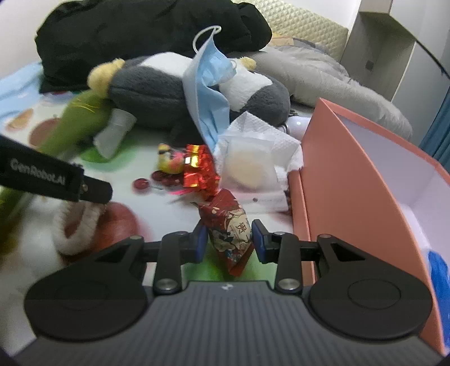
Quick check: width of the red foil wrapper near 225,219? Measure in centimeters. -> 2.7 centimeters
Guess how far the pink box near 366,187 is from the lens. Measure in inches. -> The camera is 4.6 inches from the pink box near 366,187.
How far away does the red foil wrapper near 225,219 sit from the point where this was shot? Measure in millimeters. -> About 131 millimeters from the camera.
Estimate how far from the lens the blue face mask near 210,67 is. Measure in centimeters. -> I'd estimate 23.5 centimeters.
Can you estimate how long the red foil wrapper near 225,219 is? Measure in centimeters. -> My estimate is 5.2 centimeters.
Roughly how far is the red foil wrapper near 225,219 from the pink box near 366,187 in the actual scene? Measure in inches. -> Best guess: 3.8 inches.
